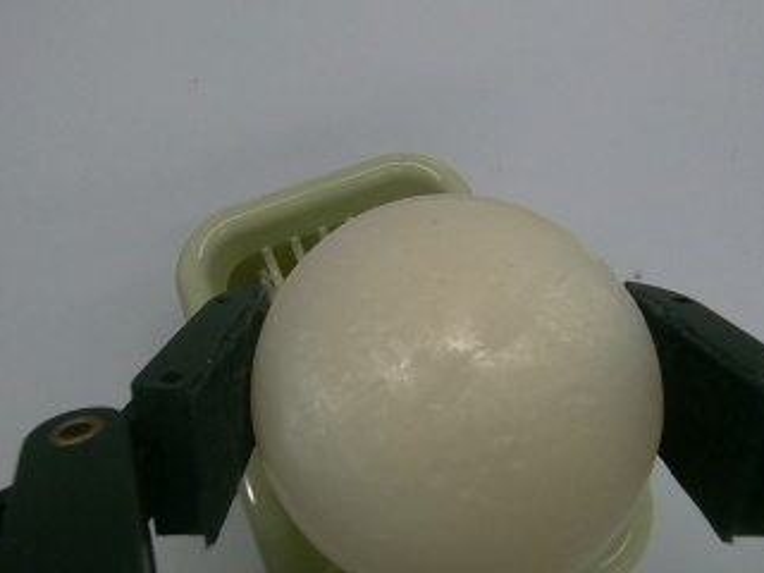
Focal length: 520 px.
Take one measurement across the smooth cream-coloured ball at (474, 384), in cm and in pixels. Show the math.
Physical span ≈ 6.1 cm
Endpoints: (254, 384), (660, 384)
Span in pixels = 660 - 254 = 406 px
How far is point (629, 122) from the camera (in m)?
0.201
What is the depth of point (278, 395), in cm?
7.5
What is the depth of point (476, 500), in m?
0.066
